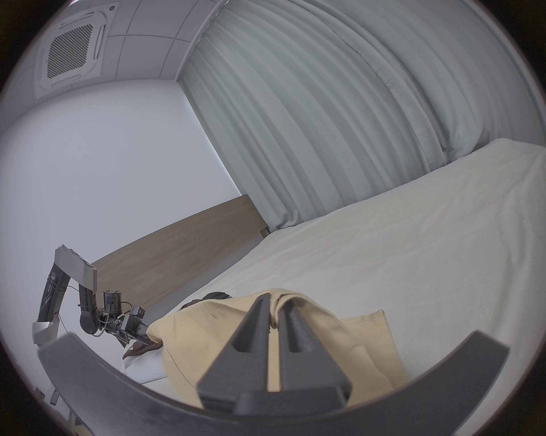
- Say the depth of the spot at pixel (x=204, y=226). (Unit: inches) Round it.
- 43 in
- Say the depth of the spot at pixel (x=345, y=178). (Unit: inches) Round it.
- 36 in
- Say the depth of the spot at pixel (x=289, y=251). (Unit: inches) Round it.
- 29 in
- Say the depth of the spot at pixel (x=268, y=215). (Unit: inches) Round it.
- 54 in
- Say the depth of the spot at pixel (x=138, y=235). (Unit: inches) Round it.
- 31 in
